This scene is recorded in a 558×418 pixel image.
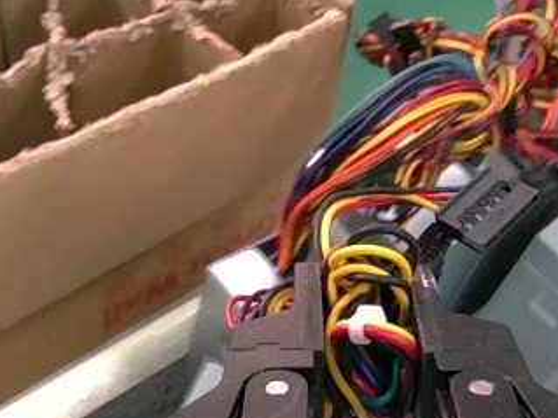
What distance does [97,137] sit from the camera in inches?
18.21

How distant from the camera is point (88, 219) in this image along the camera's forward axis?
0.505 meters

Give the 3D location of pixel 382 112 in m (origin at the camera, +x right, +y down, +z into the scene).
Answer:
(0.046, -0.042, 0.344)

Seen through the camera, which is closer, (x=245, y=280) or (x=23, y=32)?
(x=245, y=280)

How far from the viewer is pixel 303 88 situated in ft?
1.904

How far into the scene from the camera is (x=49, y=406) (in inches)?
17.23

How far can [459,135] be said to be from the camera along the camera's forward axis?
0.363 metres

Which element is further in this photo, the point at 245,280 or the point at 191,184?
the point at 191,184

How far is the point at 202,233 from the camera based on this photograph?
62.2cm

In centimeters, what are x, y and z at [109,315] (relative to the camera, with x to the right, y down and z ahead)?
(-13.6, 8.6, 61.4)

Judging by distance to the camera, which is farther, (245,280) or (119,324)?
(119,324)

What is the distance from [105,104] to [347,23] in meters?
0.184

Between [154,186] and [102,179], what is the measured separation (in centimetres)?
5.0

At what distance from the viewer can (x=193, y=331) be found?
44.6 cm

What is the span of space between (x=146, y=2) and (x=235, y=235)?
0.203 meters

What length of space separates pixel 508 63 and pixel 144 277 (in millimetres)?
329

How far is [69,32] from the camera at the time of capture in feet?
1.985

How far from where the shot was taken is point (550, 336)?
46.5cm

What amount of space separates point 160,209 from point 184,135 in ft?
0.209

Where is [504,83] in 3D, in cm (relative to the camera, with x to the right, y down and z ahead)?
(12.0, -6.6, 40.9)

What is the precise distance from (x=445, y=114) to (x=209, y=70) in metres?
0.249
